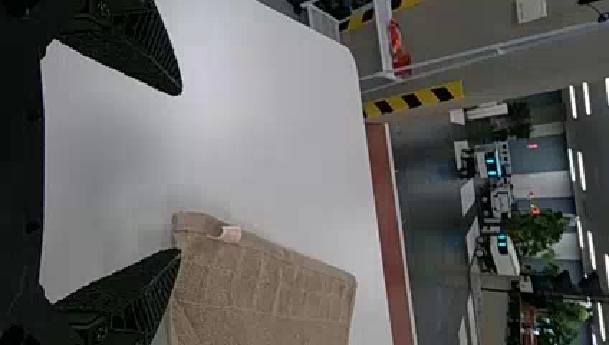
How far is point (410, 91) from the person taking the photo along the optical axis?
2.00 metres

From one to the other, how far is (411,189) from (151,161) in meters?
3.51

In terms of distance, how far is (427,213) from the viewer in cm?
392.3

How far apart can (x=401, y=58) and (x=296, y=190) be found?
1727mm

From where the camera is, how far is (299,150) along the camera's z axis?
398 mm

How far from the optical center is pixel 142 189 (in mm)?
231

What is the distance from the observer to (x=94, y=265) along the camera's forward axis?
0.653 feet

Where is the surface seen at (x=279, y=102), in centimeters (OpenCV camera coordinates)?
(-3.0, -8.2, 37.4)

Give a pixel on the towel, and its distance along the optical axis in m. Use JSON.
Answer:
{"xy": [266, 295], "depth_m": 0.322}

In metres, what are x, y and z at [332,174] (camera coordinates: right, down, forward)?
(0.041, 0.005, 0.459)

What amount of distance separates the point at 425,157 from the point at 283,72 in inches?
161.88

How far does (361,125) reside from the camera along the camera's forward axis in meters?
0.56

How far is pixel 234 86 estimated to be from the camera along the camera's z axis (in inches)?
12.54

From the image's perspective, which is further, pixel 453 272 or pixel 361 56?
pixel 453 272

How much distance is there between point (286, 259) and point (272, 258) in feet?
0.08

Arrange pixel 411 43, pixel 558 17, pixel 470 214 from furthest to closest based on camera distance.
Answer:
pixel 470 214, pixel 411 43, pixel 558 17

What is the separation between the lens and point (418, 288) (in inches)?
129.85
